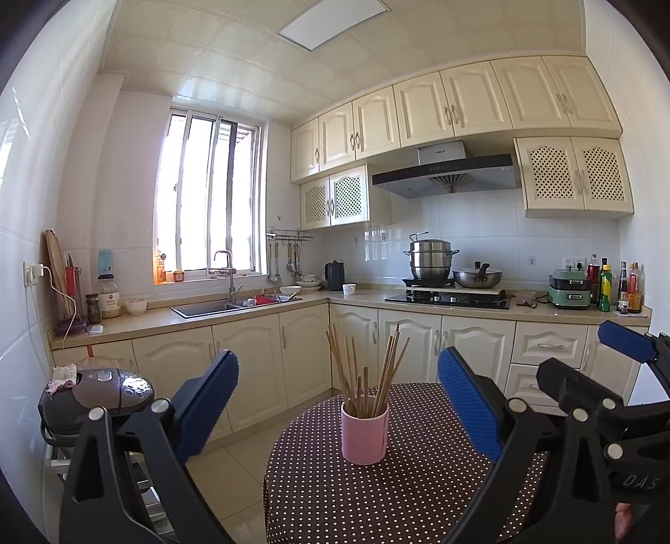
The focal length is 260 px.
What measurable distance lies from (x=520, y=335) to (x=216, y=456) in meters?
1.680

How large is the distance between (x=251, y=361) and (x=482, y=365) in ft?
4.079

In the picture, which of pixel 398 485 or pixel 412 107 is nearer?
pixel 398 485

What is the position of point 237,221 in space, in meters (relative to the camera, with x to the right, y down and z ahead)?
(-0.836, -0.492, 2.014)

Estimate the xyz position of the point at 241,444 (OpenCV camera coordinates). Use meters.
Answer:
(-0.547, 0.937, 1.186)

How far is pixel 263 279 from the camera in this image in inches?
81.33

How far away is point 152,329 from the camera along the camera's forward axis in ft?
3.083

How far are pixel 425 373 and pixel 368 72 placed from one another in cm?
201.4

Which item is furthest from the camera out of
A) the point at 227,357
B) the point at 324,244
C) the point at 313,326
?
the point at 324,244

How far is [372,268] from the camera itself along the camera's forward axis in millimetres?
2265

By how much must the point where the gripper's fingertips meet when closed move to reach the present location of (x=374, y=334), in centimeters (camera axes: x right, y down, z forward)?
(23.5, 30.2, 145.2)

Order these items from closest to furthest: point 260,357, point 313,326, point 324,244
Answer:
point 260,357 → point 313,326 → point 324,244

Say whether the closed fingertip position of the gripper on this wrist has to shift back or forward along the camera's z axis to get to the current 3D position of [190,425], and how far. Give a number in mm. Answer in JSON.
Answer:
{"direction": "back", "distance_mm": 57}

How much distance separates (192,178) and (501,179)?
213.7 centimetres

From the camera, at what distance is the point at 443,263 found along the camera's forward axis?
1.520 metres

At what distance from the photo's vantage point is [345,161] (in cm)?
180.9

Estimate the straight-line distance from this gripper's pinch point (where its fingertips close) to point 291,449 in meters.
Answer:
0.410

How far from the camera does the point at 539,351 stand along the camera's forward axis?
92.8cm

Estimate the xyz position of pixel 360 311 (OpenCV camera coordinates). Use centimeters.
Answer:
(15.1, 20.3, 164.1)

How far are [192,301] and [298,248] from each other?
1089 millimetres

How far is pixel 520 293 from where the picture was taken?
1324mm

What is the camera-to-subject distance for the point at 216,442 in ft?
3.665

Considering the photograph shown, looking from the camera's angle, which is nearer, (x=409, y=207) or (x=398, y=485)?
(x=398, y=485)

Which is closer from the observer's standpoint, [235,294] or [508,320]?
[508,320]

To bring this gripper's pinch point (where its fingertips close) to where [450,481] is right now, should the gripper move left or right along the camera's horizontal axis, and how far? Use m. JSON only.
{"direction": "right", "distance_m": 0.184}

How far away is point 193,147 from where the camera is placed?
161.2 centimetres

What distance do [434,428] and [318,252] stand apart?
2172mm
